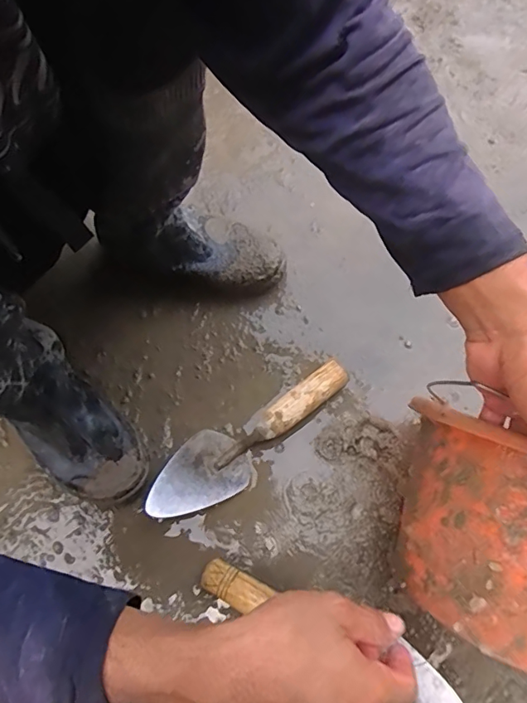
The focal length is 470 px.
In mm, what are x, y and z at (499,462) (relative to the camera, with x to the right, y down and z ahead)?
(173, 81, 346)

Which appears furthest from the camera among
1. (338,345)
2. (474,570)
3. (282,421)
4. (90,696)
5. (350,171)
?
(338,345)

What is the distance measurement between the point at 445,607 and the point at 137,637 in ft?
0.806

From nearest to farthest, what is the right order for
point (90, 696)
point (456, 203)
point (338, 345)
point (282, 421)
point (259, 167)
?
point (90, 696)
point (456, 203)
point (282, 421)
point (338, 345)
point (259, 167)

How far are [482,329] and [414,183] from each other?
0.102 metres

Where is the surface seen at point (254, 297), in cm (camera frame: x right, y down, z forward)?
(-1.2, -7.3, 63.3)

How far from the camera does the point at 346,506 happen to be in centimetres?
53.5

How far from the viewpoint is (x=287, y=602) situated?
0.273 meters

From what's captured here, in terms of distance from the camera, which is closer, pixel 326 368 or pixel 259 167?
pixel 326 368

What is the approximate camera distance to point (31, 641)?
24.8cm

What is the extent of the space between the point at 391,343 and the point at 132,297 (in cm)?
34.7

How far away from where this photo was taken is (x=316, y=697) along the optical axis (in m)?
0.252

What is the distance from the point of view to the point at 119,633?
0.835 feet

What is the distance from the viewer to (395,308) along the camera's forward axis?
618 mm

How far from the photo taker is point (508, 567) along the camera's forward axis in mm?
340

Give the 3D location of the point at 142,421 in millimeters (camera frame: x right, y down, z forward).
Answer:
(-149, 86, 581)

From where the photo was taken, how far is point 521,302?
0.920 ft

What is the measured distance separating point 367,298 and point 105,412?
36.0cm

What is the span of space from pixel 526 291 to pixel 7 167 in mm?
313

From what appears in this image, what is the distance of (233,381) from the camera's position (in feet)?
1.938

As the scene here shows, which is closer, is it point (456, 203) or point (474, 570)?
point (456, 203)

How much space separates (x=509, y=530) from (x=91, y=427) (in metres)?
0.420

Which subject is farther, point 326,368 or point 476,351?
point 326,368
